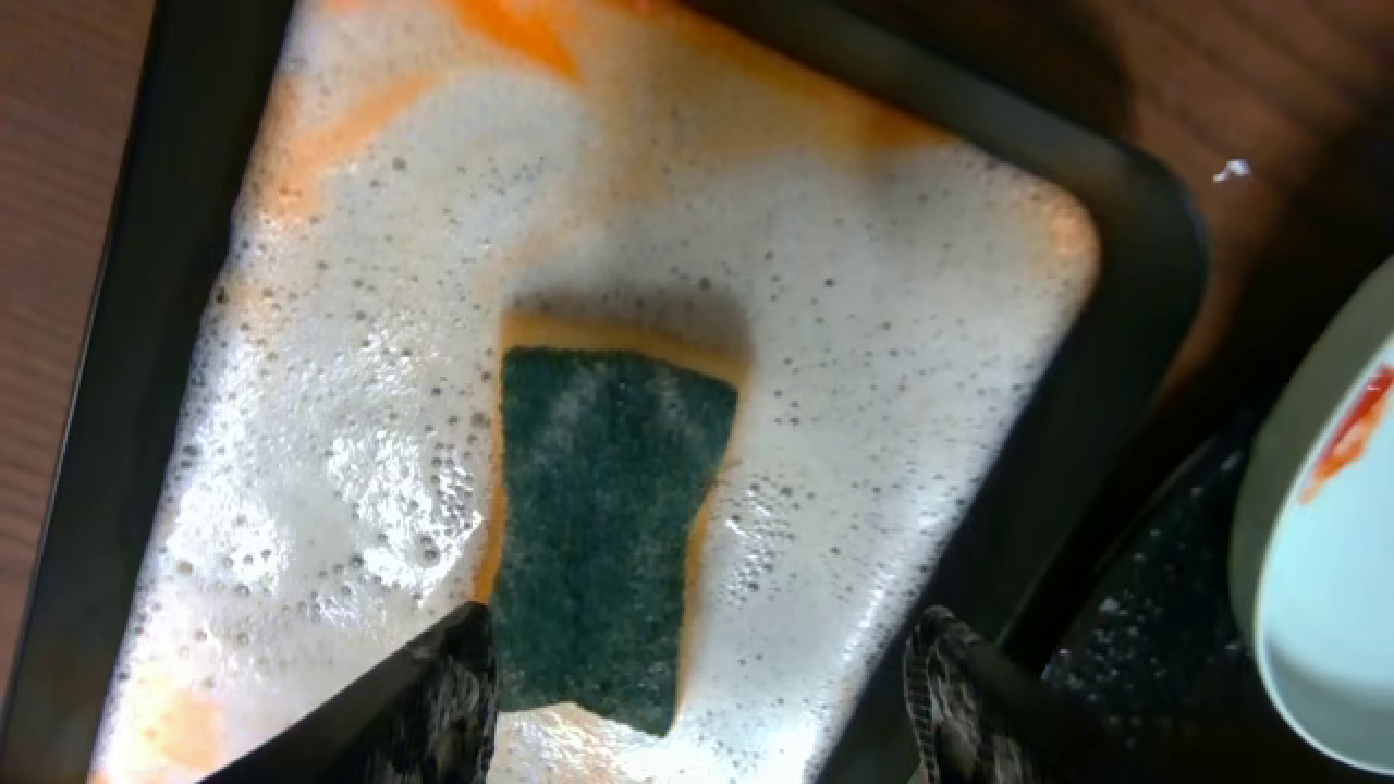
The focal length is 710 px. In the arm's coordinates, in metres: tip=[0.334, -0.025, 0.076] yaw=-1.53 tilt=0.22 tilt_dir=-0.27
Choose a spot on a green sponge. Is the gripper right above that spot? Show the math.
Green sponge: pixel (617, 417)
Going straight down, the gripper lands at: (678, 465)
Offset right in the picture ≈ -0.013 m
Offset up in the picture ≈ 0.013 m
Picture right, in the arm's axes = (cos(yaw), sin(yaw)) = (cos(-1.53), sin(-1.53)) = (0.041, -0.999)
Picture up, in the arm's axes = (-sin(yaw), cos(yaw)) = (0.999, 0.041)
Move = offset right · picture right + offset up · picture up = -0.013 · (0.041, -0.999) + 0.013 · (0.999, 0.041) = (0.012, 0.014) m
New position = tip + move = (0.334, -0.025) + (0.012, 0.014) = (0.346, -0.011) m
Distance to move = √(0.012² + 0.014²) = 0.018 m
Lined up (within 0.02 m)? 0.018 < 0.02, so yes
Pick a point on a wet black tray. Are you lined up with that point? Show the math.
Wet black tray: pixel (214, 35)
Going straight down, the gripper lands at: (678, 465)
Offset right in the picture ≈ -0.094 m
Offset up in the picture ≈ 0.091 m
Picture right, in the arm's axes = (cos(yaw), sin(yaw)) = (cos(-1.53), sin(-1.53)) = (0.041, -0.999)
Picture up, in the arm's axes = (-sin(yaw), cos(yaw)) = (0.999, 0.041)
Move = offset right · picture right + offset up · picture up = -0.094 · (0.041, -0.999) + 0.091 · (0.999, 0.041) = (0.087, 0.098) m
New position = tip + move = (0.334, -0.025) + (0.087, 0.098) = (0.421, 0.073) m
Distance to move = √(0.087² + 0.098²) = 0.131 m
Lined up (within 0.02 m)? 0.131 ≥ 0.02, so no
